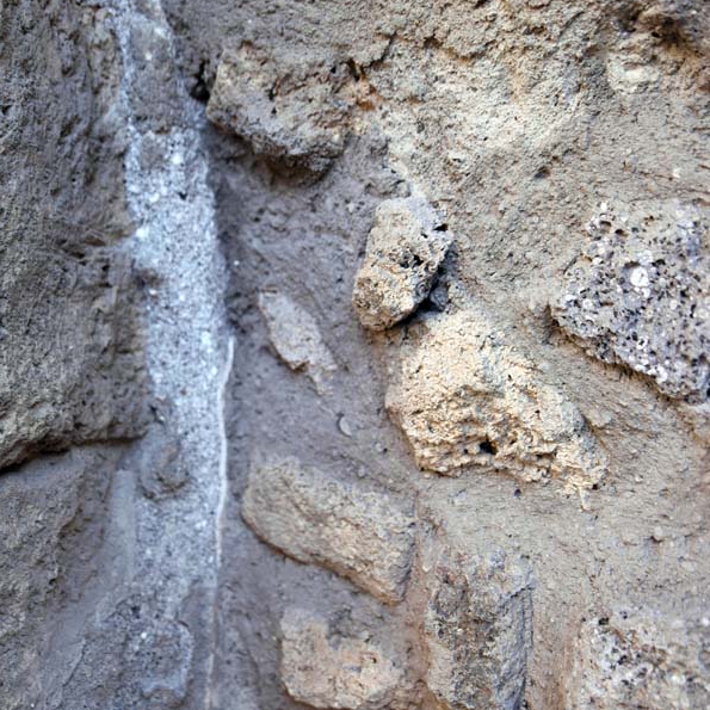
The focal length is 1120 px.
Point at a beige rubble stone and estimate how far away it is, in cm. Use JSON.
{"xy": [487, 406], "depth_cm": 65.7}
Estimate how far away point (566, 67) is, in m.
0.604
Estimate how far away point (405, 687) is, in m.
0.715
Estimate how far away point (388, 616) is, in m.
0.723
